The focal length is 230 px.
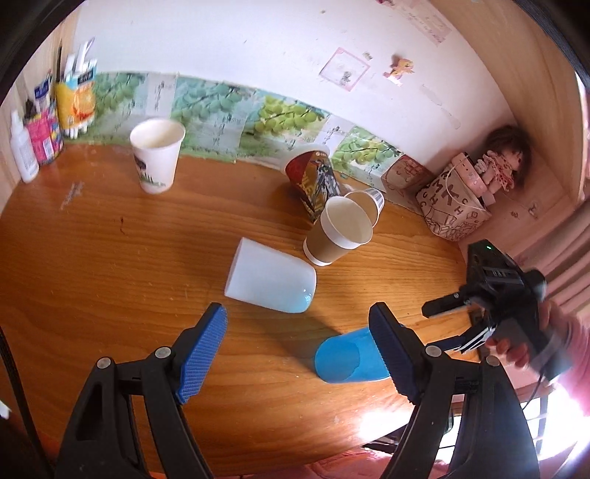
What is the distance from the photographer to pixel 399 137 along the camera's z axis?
447 millimetres

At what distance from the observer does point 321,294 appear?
30.1cm

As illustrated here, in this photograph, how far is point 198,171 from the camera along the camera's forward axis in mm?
318

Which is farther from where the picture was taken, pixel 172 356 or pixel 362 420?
pixel 362 420

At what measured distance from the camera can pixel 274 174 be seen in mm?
385

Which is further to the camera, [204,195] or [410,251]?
[410,251]

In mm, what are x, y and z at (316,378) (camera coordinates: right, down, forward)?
(24, 158, 237)

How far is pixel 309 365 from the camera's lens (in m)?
0.243

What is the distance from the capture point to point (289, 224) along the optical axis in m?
0.342

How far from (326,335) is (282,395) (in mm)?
97

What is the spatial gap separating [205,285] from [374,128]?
45.0 cm

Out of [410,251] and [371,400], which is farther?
[410,251]

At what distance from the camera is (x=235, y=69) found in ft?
0.971

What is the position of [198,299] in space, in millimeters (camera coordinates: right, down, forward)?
(-107, 58, 229)

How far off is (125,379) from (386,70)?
51.4cm

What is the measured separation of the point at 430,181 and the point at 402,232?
0.822 feet

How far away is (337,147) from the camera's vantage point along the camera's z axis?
474mm

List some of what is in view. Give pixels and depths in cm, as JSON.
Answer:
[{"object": "white paper cup", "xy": [157, 158], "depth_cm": 21.2}, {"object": "brown paper cup", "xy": [339, 230], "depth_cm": 25.7}, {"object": "bag", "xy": [453, 206], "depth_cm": 48.7}, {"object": "printed cup", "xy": [313, 181], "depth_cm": 32.5}, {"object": "white plastic cup", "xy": [271, 280], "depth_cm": 22.2}, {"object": "blue plastic cup", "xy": [346, 356], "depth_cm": 20.4}]
